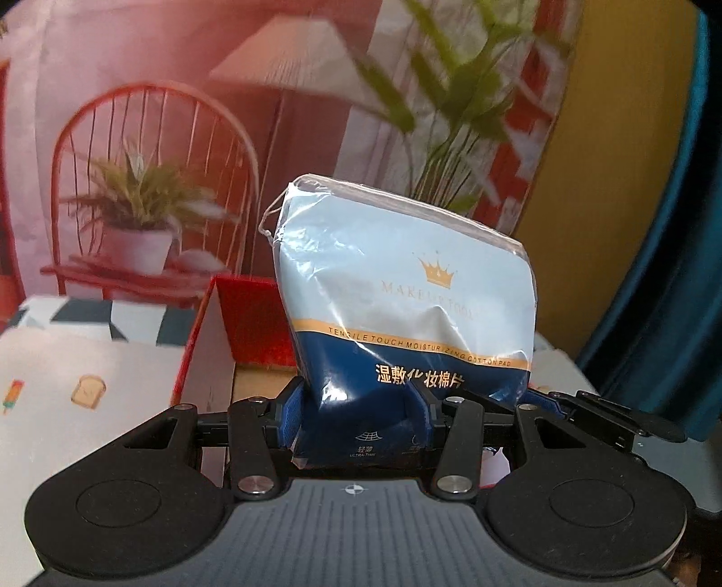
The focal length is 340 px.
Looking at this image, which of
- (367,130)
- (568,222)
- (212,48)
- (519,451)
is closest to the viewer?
(519,451)

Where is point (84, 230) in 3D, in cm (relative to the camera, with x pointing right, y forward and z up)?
(-47.2, 43.9, 12.5)

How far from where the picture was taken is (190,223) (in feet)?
1.608

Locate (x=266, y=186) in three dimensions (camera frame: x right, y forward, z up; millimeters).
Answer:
(-136, 489, 179)

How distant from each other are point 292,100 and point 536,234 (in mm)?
543

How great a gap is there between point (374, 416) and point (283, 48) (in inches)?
18.97

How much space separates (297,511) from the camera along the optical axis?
52mm

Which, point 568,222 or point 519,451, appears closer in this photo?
point 519,451

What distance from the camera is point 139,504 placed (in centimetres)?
4.5

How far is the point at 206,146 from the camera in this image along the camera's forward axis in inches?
16.90

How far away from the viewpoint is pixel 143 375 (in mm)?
320

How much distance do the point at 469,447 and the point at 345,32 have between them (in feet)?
1.709

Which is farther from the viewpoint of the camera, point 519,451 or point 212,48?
point 212,48

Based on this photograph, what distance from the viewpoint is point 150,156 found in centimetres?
41.1

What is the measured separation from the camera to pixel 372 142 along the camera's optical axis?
483 mm

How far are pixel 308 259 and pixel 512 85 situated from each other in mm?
559

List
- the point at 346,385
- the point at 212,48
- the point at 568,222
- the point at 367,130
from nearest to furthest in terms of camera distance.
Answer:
the point at 346,385
the point at 212,48
the point at 367,130
the point at 568,222

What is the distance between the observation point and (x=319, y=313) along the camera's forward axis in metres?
0.137

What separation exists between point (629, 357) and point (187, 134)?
0.895 metres

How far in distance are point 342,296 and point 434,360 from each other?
5.1cm

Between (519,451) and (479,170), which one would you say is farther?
(479,170)

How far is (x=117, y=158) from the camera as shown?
15.50 inches

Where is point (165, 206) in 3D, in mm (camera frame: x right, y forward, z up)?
(-302, 462, 153)
